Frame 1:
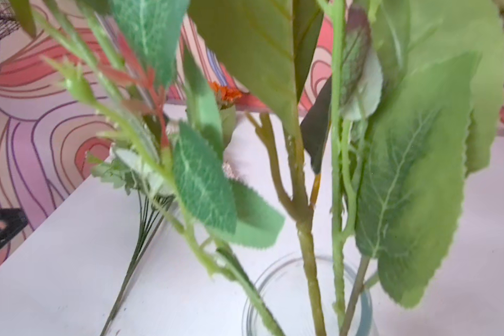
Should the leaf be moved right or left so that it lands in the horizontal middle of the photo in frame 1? Left.
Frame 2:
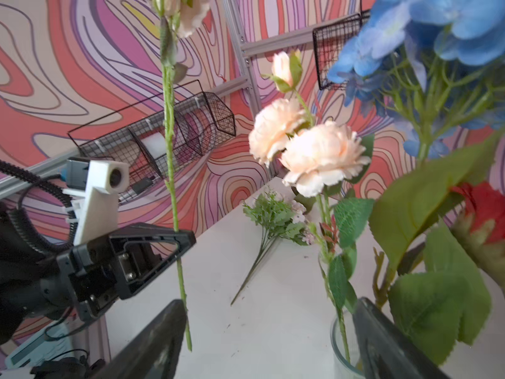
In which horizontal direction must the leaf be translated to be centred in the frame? Left.
